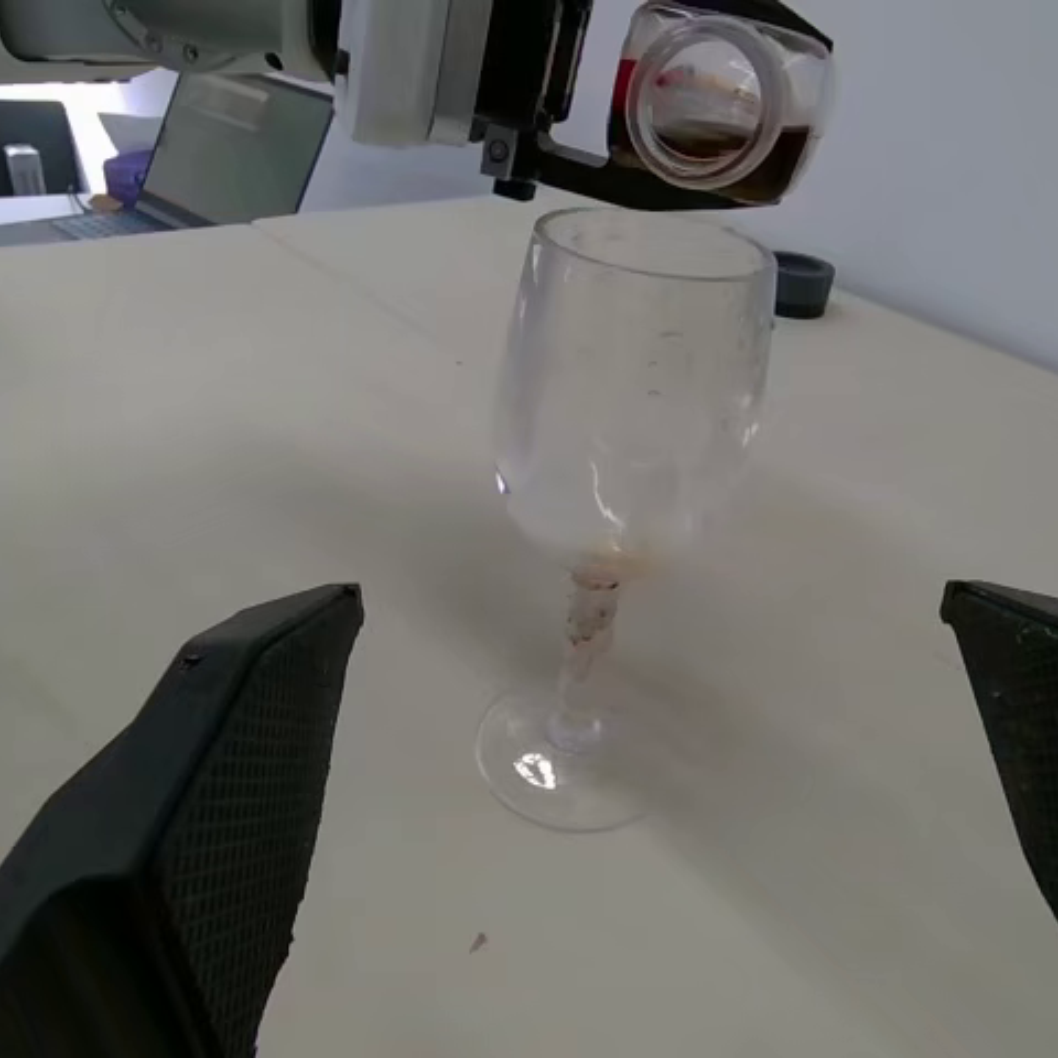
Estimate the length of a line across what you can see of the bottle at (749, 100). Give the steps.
Physical size ≈ 5.3 cm
Edge pixels: (621, 67), (825, 120)
Apparent size = sqrt((825 - 621)^2 + (120 - 67)^2) = 211 px
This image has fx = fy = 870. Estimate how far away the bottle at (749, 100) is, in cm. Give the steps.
Distance from the camera = focal length * physical size / apparent size = 870 * 5.3 / 211 = 21.9 cm
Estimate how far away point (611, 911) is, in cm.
24.9
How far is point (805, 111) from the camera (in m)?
0.21
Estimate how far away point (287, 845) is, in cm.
7.8
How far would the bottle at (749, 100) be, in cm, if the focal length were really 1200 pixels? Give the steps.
Distance from the camera = focal length * physical size / apparent size = 1200 * 5.3 / 211 = 30.1 cm
